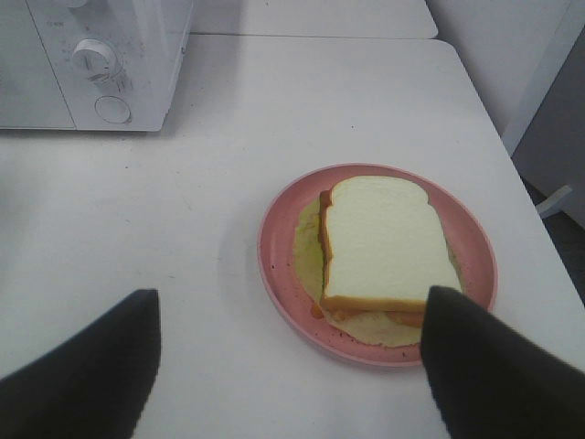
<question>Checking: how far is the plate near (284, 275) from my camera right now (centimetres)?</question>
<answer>40.7cm.</answer>
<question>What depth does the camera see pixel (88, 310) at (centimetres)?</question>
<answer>It's roughly 38.5cm from the lens.</answer>
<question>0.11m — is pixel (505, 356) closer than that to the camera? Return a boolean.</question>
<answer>true</answer>
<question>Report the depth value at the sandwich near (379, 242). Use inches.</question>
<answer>I'd say 14.9in.</answer>
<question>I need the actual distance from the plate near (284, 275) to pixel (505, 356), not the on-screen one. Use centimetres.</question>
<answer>32.9cm</answer>
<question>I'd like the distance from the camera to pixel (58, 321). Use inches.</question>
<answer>14.9in or so.</answer>
